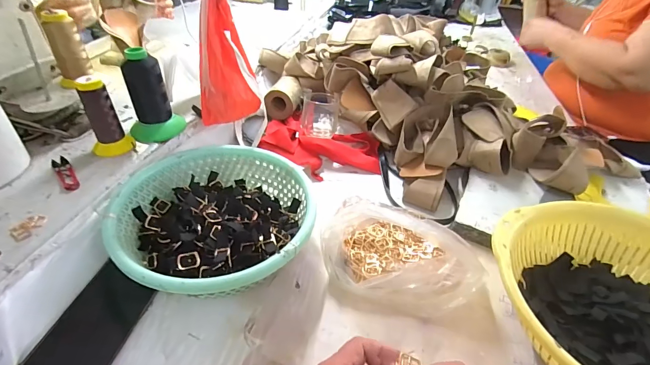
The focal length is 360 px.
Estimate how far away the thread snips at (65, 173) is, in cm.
53.0
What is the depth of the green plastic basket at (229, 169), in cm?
53.2
